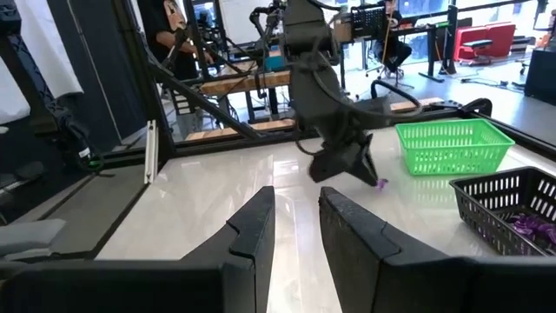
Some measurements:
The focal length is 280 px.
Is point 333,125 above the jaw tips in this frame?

Yes.

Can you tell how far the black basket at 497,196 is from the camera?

0.356 m.

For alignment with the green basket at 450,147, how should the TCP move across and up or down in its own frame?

Right: 0.256 m; down: 0.086 m.

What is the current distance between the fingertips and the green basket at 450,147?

0.413 m.

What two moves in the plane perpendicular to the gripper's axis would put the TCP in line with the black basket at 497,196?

Right: 0.271 m; down: 0.120 m.

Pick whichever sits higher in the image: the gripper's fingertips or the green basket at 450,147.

The green basket at 450,147.

